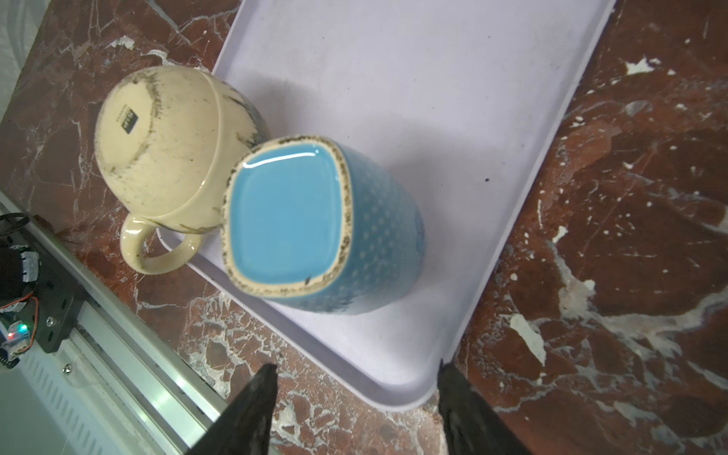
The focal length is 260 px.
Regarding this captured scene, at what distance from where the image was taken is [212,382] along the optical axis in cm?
21.2

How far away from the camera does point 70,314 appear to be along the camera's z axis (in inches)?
10.59

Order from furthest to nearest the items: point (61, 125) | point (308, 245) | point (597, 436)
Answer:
point (61, 125)
point (597, 436)
point (308, 245)

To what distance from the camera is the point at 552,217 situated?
151mm

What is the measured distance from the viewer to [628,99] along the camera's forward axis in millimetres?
146

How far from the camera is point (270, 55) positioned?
23.0 centimetres

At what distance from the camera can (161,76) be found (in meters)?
0.140

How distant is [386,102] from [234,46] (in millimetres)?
160

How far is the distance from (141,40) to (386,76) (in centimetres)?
30.9

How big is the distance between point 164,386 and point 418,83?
314 millimetres

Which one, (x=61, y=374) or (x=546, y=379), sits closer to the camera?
(x=546, y=379)

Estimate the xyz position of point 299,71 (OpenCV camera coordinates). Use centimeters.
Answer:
(-4.7, -12.6, 21.8)

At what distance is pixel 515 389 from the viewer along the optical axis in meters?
0.146

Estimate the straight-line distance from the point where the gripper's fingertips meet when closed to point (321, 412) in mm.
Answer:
112

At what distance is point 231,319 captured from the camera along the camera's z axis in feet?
0.698

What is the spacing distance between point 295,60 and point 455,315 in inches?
8.90

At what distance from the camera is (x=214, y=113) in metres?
0.144

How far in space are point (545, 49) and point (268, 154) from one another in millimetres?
184

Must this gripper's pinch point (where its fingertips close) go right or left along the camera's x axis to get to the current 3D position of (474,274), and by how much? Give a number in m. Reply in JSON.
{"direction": "right", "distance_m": 0.075}

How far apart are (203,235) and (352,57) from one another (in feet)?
0.564

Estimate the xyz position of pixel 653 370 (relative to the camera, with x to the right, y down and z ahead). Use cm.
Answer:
(15.2, 6.7, 12.9)

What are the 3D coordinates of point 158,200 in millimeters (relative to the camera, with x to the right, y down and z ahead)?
(-109, -15, 142)

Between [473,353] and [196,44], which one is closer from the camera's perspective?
[473,353]

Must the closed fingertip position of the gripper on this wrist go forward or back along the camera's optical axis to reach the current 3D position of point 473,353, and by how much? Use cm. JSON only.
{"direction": "forward", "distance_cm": 6.0}

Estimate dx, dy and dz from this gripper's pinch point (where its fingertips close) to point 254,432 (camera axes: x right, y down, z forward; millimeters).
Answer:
(-28, 5, -20)

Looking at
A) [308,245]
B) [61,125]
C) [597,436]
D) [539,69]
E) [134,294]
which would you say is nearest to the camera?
[308,245]

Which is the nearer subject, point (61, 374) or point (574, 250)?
point (574, 250)
